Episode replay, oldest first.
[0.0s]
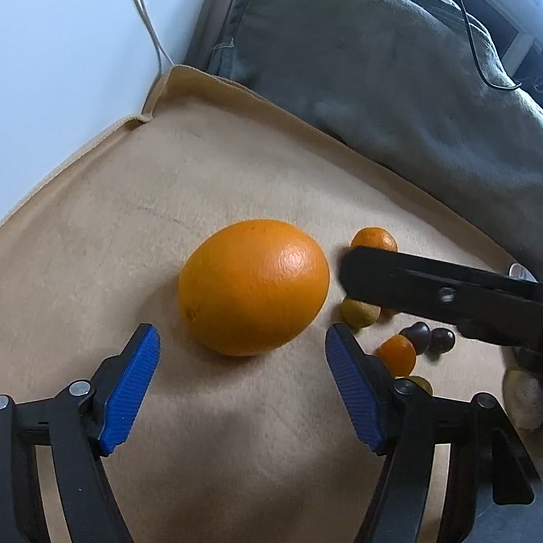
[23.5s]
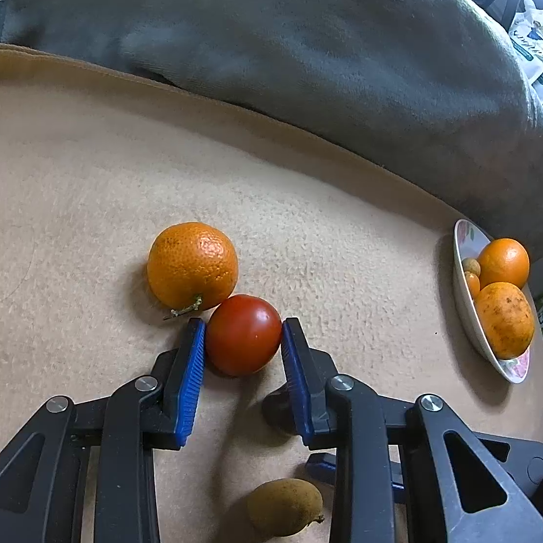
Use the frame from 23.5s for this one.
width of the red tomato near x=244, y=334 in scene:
0.030m
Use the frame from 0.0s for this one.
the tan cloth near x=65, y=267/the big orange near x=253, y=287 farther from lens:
The tan cloth
